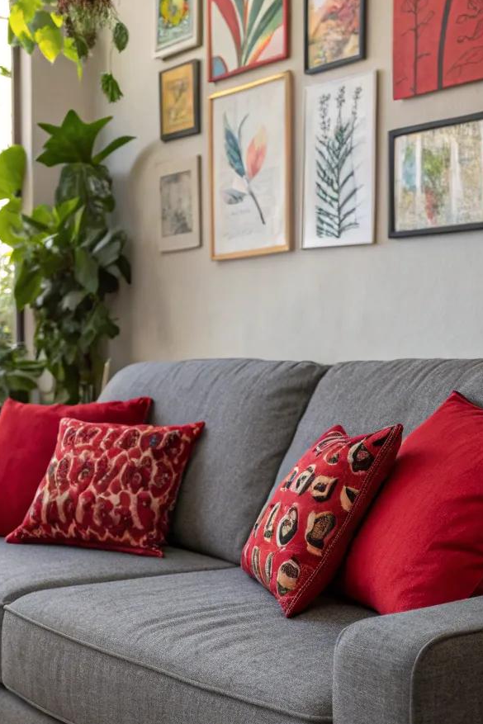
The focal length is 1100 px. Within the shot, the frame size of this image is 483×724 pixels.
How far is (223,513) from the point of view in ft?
8.49

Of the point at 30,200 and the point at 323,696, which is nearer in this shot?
the point at 323,696

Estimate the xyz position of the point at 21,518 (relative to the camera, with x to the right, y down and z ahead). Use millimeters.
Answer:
(-569, 406, 2840)

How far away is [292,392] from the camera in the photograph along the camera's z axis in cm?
266

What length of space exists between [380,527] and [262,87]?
194 cm

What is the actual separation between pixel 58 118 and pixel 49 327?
92 centimetres

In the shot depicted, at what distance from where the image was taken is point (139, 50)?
411 cm

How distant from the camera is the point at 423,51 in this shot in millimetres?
2871

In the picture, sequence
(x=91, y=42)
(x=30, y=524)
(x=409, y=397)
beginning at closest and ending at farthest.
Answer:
(x=409, y=397)
(x=30, y=524)
(x=91, y=42)

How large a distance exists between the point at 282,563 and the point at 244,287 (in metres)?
1.71

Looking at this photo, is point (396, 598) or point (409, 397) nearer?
point (396, 598)

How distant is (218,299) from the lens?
3712 mm

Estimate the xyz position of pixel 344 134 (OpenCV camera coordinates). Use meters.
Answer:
(0.29, -0.64, 3.13)

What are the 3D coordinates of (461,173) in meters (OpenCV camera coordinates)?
(0.55, -0.47, 2.77)

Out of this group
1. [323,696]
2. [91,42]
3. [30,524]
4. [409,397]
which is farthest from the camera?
[91,42]

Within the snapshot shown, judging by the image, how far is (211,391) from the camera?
2.85m

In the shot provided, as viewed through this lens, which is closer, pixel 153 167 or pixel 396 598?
pixel 396 598

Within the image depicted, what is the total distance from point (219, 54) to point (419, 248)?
1.15m

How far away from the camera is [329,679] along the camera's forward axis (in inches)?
60.1

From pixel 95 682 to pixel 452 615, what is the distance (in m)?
0.74

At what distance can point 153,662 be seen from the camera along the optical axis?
5.72 feet

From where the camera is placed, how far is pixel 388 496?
6.31ft

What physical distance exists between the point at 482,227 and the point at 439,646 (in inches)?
62.9
